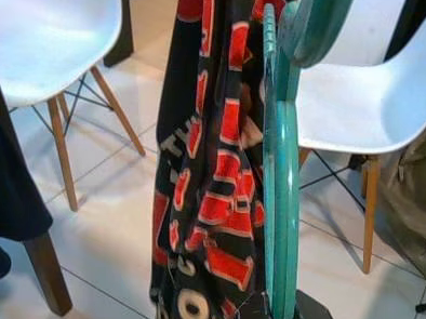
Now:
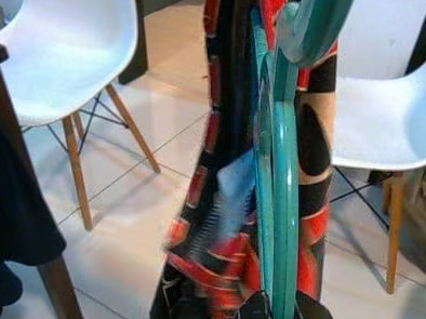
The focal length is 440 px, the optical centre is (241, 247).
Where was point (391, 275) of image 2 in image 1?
[368, 256]
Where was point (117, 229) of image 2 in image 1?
[102, 210]
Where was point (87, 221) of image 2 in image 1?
[72, 201]
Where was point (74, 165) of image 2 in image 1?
[59, 147]
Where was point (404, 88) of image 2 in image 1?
[383, 74]
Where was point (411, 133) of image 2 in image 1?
[386, 118]
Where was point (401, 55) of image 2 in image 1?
[380, 43]
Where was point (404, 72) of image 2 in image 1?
[383, 60]
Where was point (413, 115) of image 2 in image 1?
[389, 101]
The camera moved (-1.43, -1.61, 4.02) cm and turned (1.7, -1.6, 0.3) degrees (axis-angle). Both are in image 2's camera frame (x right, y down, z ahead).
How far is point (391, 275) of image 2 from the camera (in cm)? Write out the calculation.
In image 1: (368, 256)
Lens distortion: small
With the camera's turn undone = (368, 256) rotated by (-1.7, 1.6, -0.3) degrees = (382, 269)
Parallax in x = 382 - 391 = -9 px, too small to triangulate
Depth by eye ~ 112.2 cm
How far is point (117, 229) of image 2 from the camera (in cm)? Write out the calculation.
In image 1: (102, 210)
Lens distortion: small
With the camera's turn undone = (102, 210) rotated by (-1.7, 1.6, -0.3) degrees = (116, 224)
Parallax in y = 224 - 229 = -5 px, too small to triangulate
Depth by eye ~ 124.4 cm
